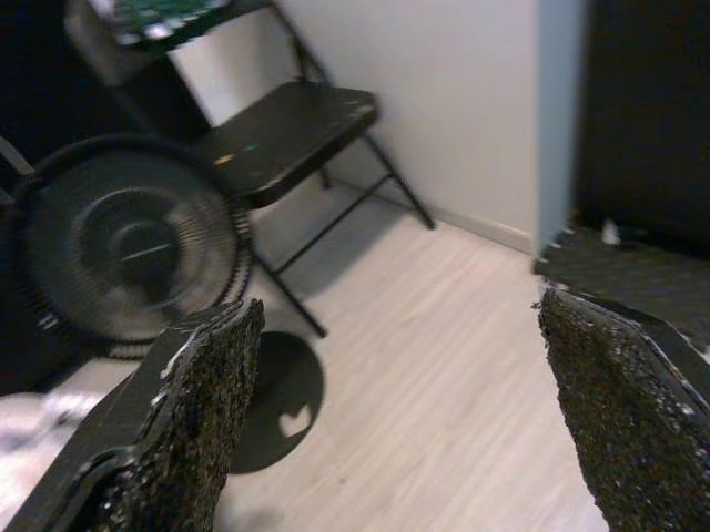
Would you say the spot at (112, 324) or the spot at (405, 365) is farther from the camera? The spot at (405, 365).
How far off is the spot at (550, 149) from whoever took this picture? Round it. 85cm.
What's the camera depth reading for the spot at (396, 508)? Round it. 78cm.
